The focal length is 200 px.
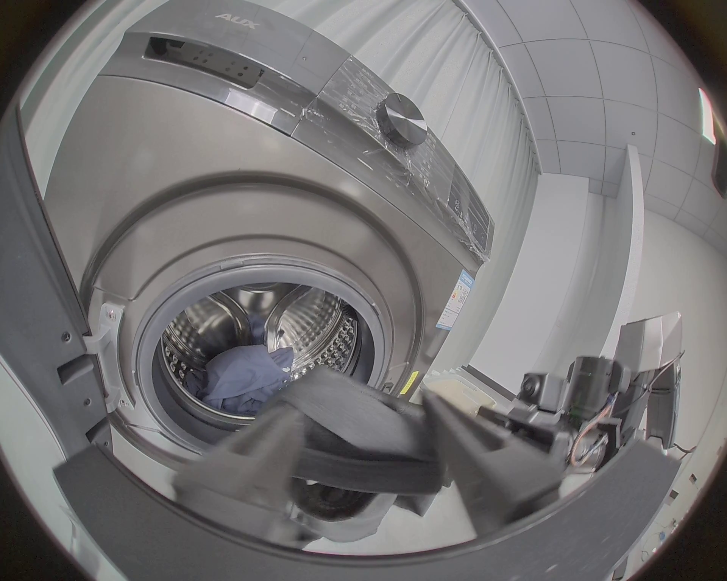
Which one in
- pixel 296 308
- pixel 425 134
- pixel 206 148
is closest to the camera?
pixel 206 148

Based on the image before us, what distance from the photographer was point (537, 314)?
5.546 feet

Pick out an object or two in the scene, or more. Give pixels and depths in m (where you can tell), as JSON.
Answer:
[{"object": "dark garment", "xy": [370, 445]}, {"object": "washer", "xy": [226, 190], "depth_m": 0.124}]

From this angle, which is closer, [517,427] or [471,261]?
[517,427]

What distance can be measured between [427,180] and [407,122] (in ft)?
0.220

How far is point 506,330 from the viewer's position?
6.214 feet

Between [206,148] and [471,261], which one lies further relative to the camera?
[471,261]

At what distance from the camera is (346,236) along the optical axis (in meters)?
0.194

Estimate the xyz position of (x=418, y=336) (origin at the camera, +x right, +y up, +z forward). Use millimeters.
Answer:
(90, -76, 307)

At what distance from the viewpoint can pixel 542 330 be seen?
162.7 cm

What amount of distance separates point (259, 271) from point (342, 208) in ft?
0.315

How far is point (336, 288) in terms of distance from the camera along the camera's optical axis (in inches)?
7.88

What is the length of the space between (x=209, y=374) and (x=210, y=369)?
0.042ft

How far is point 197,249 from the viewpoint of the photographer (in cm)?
12.7

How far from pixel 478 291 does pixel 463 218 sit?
159.3cm

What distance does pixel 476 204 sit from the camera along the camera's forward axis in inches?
10.72

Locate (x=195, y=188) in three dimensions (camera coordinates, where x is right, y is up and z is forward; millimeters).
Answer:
(-125, 75, 108)

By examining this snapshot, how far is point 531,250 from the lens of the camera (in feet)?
6.019
